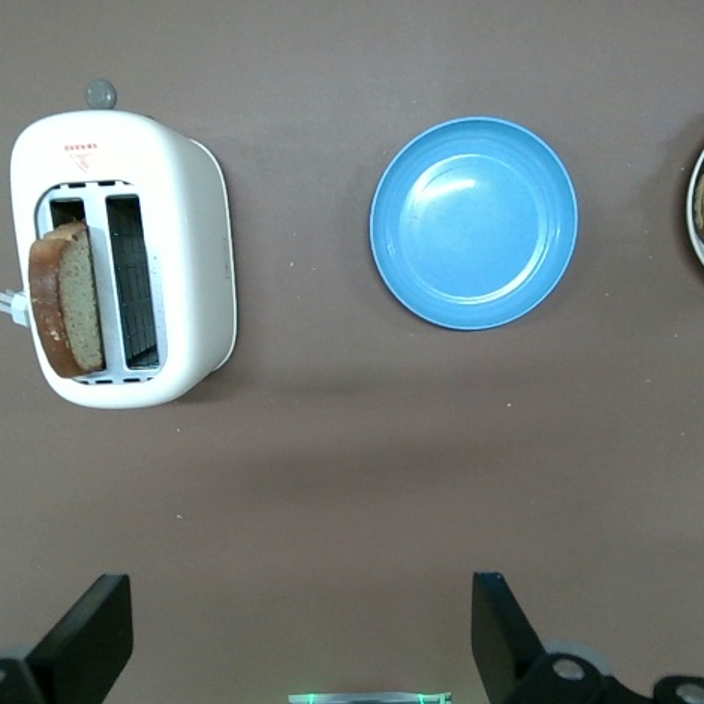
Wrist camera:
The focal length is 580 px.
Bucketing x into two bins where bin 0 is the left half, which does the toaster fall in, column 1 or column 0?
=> column 0
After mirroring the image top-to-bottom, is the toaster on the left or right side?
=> left
